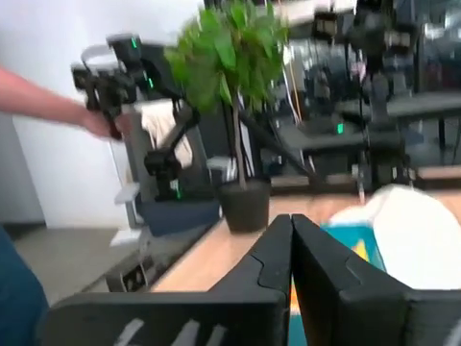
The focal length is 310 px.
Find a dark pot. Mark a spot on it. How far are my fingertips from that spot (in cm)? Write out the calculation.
Where the fingertips would meet: pixel (295, 227), depth ≈ 10.9 cm
Dark pot: pixel (244, 202), depth ≈ 59.6 cm
Forward = object depth - fingertip depth = 59.6 - 10.9 = 48.7 cm
Right of the fingertips ≈ -5.0 cm
Down from the fingertips ≈ 3.5 cm
Straight-line distance = √(forward² + right² + down²) = √(48.7² + (-5.0)² + 3.5²) = 49.1 cm
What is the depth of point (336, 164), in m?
1.210
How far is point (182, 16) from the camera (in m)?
3.040
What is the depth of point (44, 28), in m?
2.875
